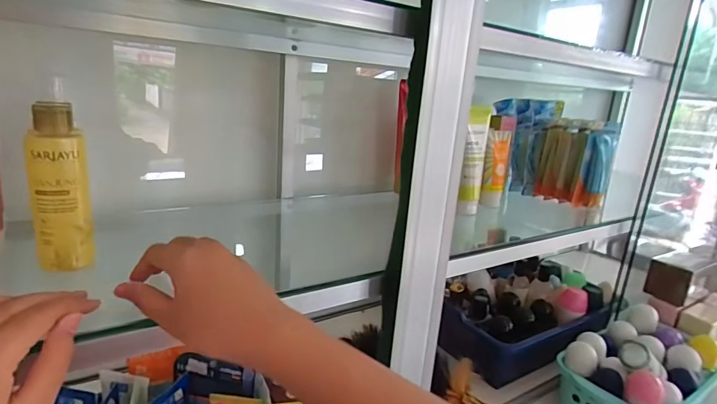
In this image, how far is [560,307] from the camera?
0.703 meters

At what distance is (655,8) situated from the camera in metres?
1.055

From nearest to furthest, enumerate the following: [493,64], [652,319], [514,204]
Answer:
[652,319]
[514,204]
[493,64]

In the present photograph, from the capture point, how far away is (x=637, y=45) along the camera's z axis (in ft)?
3.487

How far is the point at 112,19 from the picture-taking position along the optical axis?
0.544 m

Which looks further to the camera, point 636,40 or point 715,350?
point 636,40

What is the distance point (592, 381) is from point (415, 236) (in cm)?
35.0

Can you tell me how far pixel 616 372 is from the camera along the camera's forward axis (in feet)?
1.778

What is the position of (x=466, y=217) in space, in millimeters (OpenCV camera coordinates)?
(162, 23, 631)

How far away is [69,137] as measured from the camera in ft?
1.163

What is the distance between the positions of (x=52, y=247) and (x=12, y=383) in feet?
0.483

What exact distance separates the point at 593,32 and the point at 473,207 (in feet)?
5.189

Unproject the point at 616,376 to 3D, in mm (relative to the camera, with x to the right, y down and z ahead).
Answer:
(331, 224, 541)

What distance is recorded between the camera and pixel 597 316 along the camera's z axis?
0.723 m

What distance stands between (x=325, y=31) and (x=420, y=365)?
0.440m

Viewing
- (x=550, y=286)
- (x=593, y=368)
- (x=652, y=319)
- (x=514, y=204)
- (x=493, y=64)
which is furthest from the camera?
(x=493, y=64)

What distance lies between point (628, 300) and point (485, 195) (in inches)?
12.24

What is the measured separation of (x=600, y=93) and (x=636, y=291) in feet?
2.116

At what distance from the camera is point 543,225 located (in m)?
0.771

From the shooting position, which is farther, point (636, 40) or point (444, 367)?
point (636, 40)

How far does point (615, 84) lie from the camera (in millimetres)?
1100

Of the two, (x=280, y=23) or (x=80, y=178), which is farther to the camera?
(x=280, y=23)

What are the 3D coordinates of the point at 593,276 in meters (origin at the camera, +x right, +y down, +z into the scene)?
(0.670, 0.212, 1.200)
